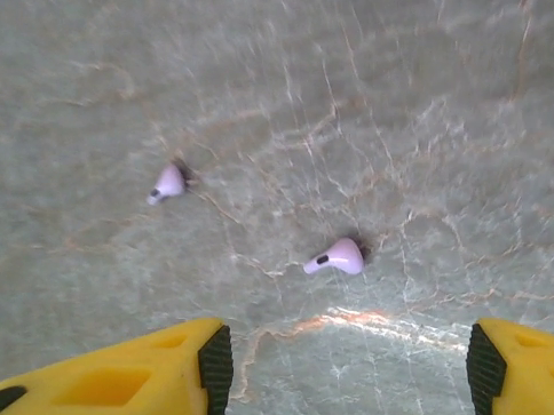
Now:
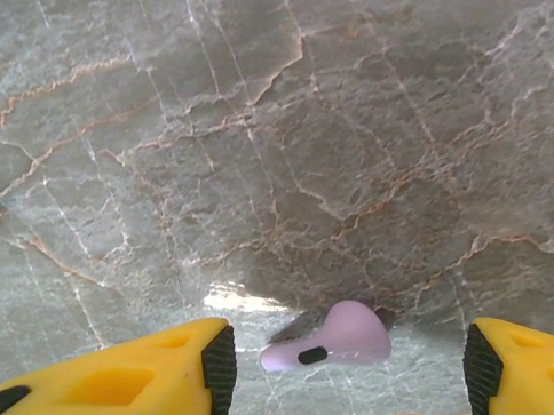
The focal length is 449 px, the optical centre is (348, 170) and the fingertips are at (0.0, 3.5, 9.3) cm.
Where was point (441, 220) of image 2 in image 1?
[394, 201]
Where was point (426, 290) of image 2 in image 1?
[386, 239]
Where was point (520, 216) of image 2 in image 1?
[432, 202]
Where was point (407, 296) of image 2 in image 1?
[376, 241]
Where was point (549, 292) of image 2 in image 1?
[446, 245]
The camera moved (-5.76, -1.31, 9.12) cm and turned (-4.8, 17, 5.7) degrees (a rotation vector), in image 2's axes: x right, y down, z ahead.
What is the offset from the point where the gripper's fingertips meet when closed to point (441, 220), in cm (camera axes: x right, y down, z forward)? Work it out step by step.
Same point in image 1: (394, 201)
Lens distortion: small
Corrected for the turn = (394, 201) rotated by (4.8, -17, -5.7) degrees = (261, 165)
Parallax in x = 261 - 441 = -180 px
Pixels from centre = 261 - 348 = -87 px
Depth = (focal length * move right - pixels from centre * move ahead) / parallax = (449 * (-5.76) - (-87) * 9.12) / (-180) = (-2586.24 - (-793.44)) / (-180) = -1792.8 / (-180) = 10.0 cm
Right of the camera = (x - centre x) * depth / focal length = (441 - 348) * 10.0 / 449 = 2.1 cm
Down from the camera = (y - centre y) * depth / focal length = (220 - 170) * 10.0 / 449 = 1.1 cm
From the fingertips = (right, down, depth) - fingertips = (2.1, 1.1, 10.0) - (0.0, 3.5, 9.3) = (2.1, -2.4, 0.7) cm
Between the fingers? no
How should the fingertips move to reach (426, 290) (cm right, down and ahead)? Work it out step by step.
Same point in image 1: (386, 239)
Lens distortion: small
Corrected for the turn = (386, 239) rotated by (4.8, -17, -5.7) degrees = (257, 204)
Parallax in x = 257 - 426 = -169 px
Pixels from centre = 257 - 348 = -91 px
Depth = (focal length * move right - pixels from centre * move ahead) / parallax = (449 * (-5.76) - (-91) * 9.12) / (-169) = (-2586.24 - (-829.92)) / (-169) = -1756.32 / (-169) = 10.4 cm
Right of the camera = (x - centre x) * depth / focal length = (426 - 348) * 10.4 / 449 = 1.8 cm
Down from the camera = (y - centre y) * depth / focal length = (290 - 170) * 10.4 / 449 = 2.8 cm
From the fingertips = (right, down, depth) - fingertips = (1.8, 2.8, 10.4) - (0.0, 3.5, 9.3) = (1.8, -0.7, 1.1) cm
Between the fingers? maybe
